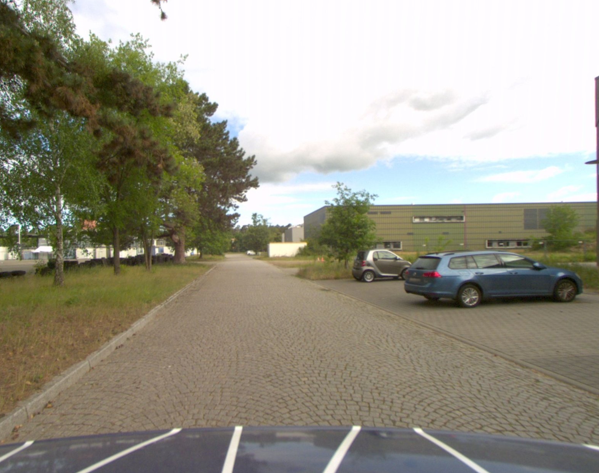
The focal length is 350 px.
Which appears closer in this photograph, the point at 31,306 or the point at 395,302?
the point at 31,306

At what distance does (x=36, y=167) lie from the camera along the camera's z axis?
36.6 ft

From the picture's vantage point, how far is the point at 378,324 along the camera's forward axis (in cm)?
826

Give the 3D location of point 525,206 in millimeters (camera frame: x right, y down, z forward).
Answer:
(45223, -5940, 81769)

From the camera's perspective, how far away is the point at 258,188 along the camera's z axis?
1324 inches

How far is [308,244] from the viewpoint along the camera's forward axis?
5956 cm

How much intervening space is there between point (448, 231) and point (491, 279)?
73.1m

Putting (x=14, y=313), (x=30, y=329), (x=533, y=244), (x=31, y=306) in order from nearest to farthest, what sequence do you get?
1. (x=30, y=329)
2. (x=14, y=313)
3. (x=31, y=306)
4. (x=533, y=244)

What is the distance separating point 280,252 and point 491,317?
49.4 m

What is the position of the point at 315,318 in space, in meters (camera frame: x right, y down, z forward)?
(0.31, 2.01, 8.63)

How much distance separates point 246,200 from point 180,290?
21754mm

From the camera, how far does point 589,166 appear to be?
534 inches

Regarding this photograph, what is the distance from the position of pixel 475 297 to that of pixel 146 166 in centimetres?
871

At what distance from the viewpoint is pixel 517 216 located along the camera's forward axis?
267ft

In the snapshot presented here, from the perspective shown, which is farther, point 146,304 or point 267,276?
point 267,276

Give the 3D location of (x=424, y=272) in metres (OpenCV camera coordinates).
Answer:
(3.28, 1.02, 10.26)

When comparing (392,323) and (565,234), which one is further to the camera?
(565,234)

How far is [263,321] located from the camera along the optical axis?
804cm

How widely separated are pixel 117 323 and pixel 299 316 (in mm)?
4313

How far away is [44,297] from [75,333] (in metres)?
4.87

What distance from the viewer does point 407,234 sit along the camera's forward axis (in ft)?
253

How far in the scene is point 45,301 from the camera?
784 centimetres

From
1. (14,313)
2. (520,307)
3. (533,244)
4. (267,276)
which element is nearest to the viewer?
(14,313)
